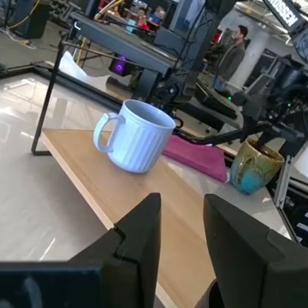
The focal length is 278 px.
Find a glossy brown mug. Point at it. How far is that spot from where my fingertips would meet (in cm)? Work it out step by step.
Where the fingertips would meet: pixel (183, 205), depth ~ 11.0 cm
Glossy brown mug: pixel (257, 167), depth ~ 64.9 cm
Ahead = object depth - fingertip depth = 64.9 - 11.0 = 53.9 cm
Right of the fingertips ~ 22.2 cm
Down from the fingertips ~ 0.6 cm
Straight-line distance = sqrt(ahead**2 + right**2 + down**2) = sqrt(53.9**2 + 22.2**2 + 0.6**2) = 58.3 cm
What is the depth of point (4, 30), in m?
3.89
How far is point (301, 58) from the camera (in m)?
0.56
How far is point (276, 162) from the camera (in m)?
0.65
